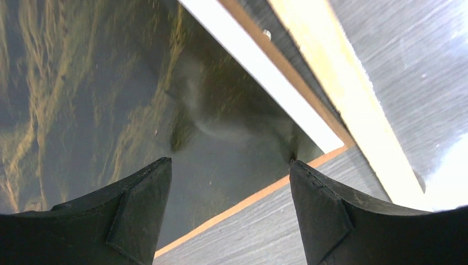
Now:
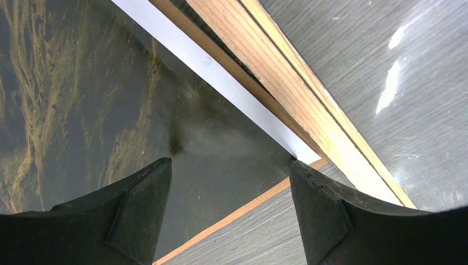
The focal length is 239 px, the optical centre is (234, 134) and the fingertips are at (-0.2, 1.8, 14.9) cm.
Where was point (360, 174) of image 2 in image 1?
[383, 160]
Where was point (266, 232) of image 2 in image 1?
[275, 222]
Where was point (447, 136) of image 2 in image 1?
out of view
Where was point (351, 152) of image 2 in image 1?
[380, 135]
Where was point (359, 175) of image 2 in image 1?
[381, 161]
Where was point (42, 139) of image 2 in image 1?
[47, 114]
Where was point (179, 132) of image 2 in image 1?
[197, 111]
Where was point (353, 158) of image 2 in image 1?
[380, 142]
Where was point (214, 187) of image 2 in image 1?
[228, 172]
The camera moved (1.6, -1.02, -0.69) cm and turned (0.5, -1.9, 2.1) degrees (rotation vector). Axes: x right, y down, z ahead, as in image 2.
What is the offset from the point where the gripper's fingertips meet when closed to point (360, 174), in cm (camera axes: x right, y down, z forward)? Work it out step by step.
Same point in image 1: (383, 160)
Lens distortion: small
Without the rotation = (383, 160) rotated by (-0.5, 1.9, -2.1) degrees = (395, 157)
Disparity in x = 395 - 360 = 35 px
Pixels from centre = 395 - 234 = 161 px
Depth = (focal length × move right - pixels from centre × move ahead) / disparity = (239 × 1.6 - 161 × (-0.69)) / 35 = (382.4 - (-111.09)) / 35 = 493.49 / 35 = 14.1 cm
Right of the camera = (x - centre x) × depth / focal length = (360 - 234) × 14.1 / 239 = 7.4 cm
Down from the camera = (y - centre y) × depth / focal length = (174 - 134) × 14.1 / 239 = 2.4 cm
From the fingertips = (right, down, depth) - fingertips = (7.4, 2.4, 14.1) - (-0.2, 1.8, 14.9) = (7.6, 0.6, -0.8) cm
Is that point where the fingertips would close? no
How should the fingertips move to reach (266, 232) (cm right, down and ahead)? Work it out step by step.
Same point in image 1: (275, 222)
Lens distortion: small
Without the rotation = (275, 222) rotated by (-0.5, 1.9, -2.1) degrees = (287, 223)
Disparity in x = 287 - 266 = 21 px
Pixels from centre = 287 - 234 = 53 px
Depth = (focal length × move right - pixels from centre × move ahead) / disparity = (239 × 1.6 - 53 × (-0.69)) / 21 = (382.4 - (-36.57)) / 21 = 418.97 / 21 = 20.0 cm
Right of the camera = (x - centre x) × depth / focal length = (266 - 234) × 20.0 / 239 = 2.7 cm
Down from the camera = (y - centre y) × depth / focal length = (232 - 134) × 20.0 / 239 = 8.2 cm
From the fingertips = (right, down, depth) - fingertips = (2.7, 8.2, 20.0) - (-0.2, 1.8, 14.9) = (2.9, 6.4, 5.1) cm
Is that point where the fingertips would close? no
